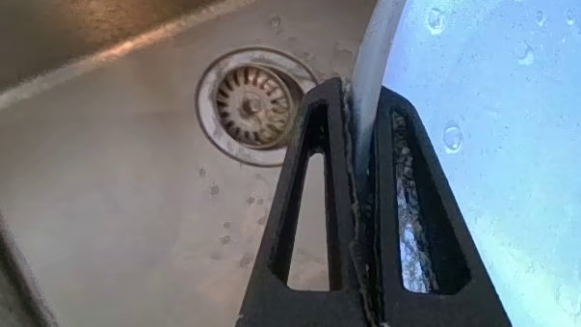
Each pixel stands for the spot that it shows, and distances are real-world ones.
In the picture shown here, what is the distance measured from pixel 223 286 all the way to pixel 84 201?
128mm

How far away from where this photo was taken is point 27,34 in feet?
1.516

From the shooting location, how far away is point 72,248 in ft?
1.582

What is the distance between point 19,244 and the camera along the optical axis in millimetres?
475

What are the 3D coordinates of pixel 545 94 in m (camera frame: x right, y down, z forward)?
(0.077, -0.021, 0.189)

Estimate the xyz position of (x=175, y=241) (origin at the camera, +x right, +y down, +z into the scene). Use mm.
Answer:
(-91, 61, 499)

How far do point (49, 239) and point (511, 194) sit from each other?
389mm

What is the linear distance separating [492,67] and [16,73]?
421mm

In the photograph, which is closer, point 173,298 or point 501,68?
point 501,68

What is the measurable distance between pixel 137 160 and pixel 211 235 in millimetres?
87

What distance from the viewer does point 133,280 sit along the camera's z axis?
19.03 inches

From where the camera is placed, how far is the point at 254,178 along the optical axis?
0.531 meters

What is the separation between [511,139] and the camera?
184 millimetres

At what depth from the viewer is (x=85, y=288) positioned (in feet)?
1.559

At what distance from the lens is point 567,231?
0.196m

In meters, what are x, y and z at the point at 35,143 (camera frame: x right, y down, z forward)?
(-0.204, -0.017, 0.500)

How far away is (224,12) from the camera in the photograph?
0.576 m

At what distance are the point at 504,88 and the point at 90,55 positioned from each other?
16.63 inches

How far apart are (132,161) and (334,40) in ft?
0.726
